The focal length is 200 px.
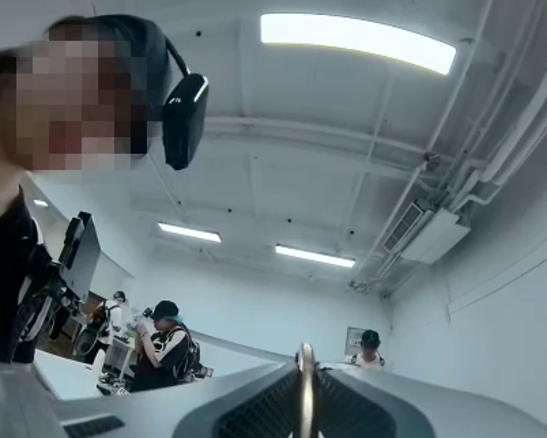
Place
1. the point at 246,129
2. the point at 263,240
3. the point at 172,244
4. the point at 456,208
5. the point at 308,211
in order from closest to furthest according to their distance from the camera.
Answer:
1. the point at 456,208
2. the point at 246,129
3. the point at 308,211
4. the point at 263,240
5. the point at 172,244

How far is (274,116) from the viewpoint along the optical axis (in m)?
2.150

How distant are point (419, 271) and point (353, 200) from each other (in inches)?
65.59

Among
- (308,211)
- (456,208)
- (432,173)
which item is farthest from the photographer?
(308,211)

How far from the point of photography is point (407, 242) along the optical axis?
212.7cm

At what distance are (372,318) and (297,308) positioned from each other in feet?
4.852

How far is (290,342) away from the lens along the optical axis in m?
3.175

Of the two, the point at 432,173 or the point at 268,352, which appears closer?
the point at 432,173

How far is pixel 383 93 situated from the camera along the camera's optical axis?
1.620m

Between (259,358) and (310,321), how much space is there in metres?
1.144

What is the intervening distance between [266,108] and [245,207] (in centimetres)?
158.9

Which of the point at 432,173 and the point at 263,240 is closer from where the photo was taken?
the point at 432,173

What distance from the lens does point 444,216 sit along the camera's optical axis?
160.3cm

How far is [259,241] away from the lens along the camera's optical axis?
3.686 m

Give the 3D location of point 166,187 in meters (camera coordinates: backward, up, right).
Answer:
(-2.768, 0.464, -1.464)

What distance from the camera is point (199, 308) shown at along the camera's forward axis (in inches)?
144.28

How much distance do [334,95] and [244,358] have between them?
13.020ft

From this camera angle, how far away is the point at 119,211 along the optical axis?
11.821ft

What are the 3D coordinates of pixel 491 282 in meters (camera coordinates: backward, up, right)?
(-1.222, -0.515, 2.058)

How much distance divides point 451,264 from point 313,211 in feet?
6.605

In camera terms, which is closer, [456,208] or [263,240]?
[456,208]

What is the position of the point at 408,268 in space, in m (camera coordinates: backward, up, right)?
(-2.897, -0.780, 2.265)

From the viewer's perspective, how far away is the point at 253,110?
2.171 meters
